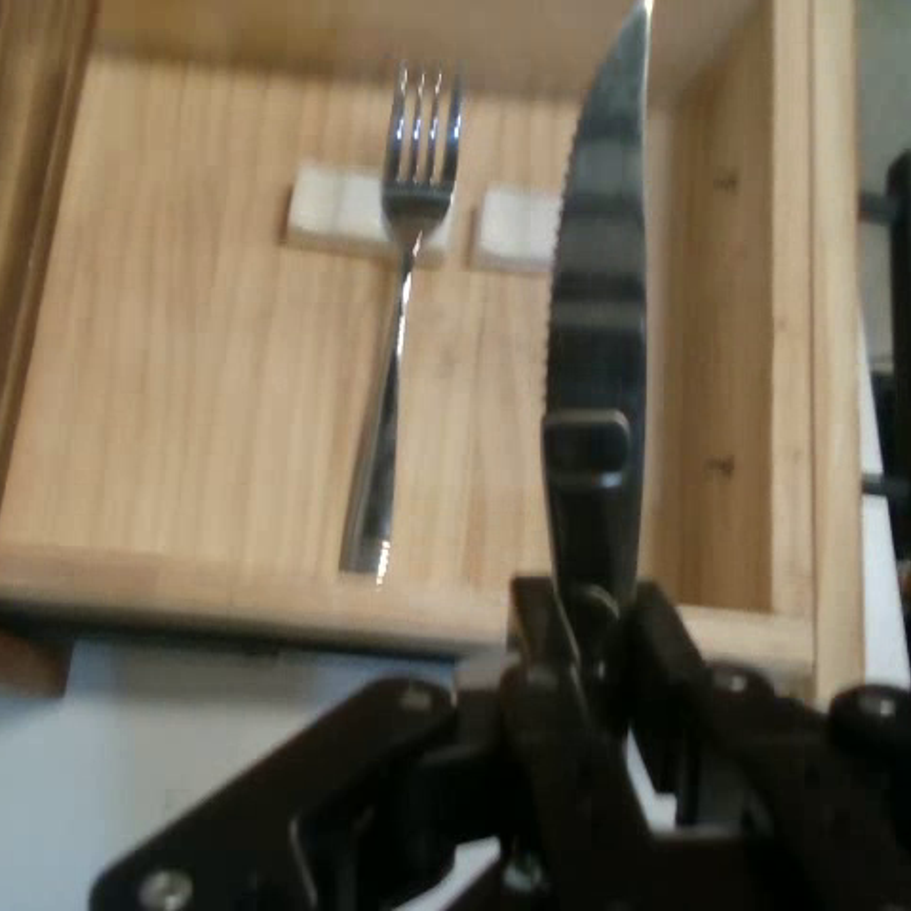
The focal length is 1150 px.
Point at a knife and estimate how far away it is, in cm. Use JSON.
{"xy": [592, 440], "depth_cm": 17.0}
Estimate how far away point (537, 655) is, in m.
0.153
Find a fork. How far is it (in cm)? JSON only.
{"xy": [419, 189], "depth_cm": 51.0}
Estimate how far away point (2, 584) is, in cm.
38.5
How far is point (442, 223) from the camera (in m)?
0.508
